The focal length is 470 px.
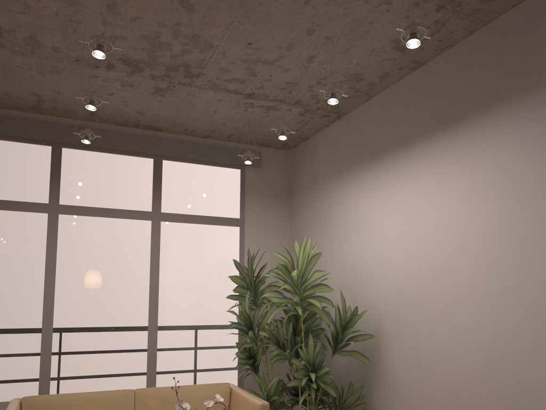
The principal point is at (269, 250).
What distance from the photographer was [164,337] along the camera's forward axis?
199 inches

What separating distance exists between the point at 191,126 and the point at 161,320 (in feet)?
6.93

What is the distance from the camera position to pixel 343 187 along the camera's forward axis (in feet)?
15.4

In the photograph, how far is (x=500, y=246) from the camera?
2.98 meters

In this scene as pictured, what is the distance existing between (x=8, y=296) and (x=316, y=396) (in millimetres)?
3069

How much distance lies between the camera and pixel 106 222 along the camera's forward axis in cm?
493

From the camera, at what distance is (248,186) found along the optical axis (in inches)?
221

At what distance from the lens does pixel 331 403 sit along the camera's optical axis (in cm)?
440

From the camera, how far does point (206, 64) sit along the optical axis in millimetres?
3712

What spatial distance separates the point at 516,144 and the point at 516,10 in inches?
33.4

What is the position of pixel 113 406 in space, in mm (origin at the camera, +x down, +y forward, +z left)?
(1202, 3636, 1208)

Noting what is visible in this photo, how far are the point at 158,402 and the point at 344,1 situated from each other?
3.19 metres

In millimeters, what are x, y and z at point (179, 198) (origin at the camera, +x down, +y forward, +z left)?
(-585, 5260, 1007)

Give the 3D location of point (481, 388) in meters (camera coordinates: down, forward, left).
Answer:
(0.90, 3.06, -1.38)

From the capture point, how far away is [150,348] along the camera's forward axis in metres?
4.98

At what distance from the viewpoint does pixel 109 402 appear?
3.63m

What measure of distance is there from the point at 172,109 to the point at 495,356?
3545mm

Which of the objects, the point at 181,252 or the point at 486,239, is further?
the point at 181,252

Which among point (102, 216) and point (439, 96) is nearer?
point (439, 96)

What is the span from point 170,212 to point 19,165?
1544mm

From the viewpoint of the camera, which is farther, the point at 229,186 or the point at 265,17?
the point at 229,186

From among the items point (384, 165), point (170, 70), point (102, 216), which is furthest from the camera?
point (102, 216)

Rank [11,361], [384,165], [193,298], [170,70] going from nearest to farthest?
[170,70], [384,165], [11,361], [193,298]
